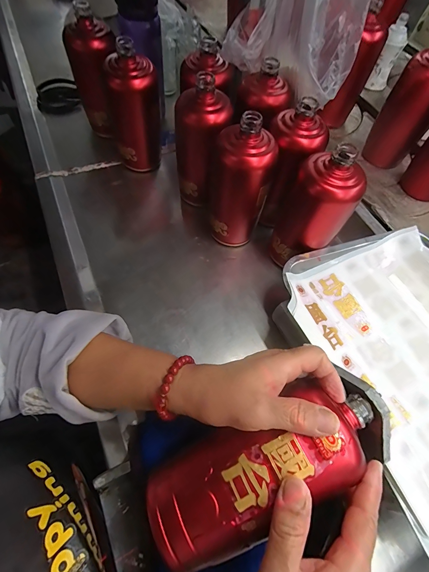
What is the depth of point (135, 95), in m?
0.43
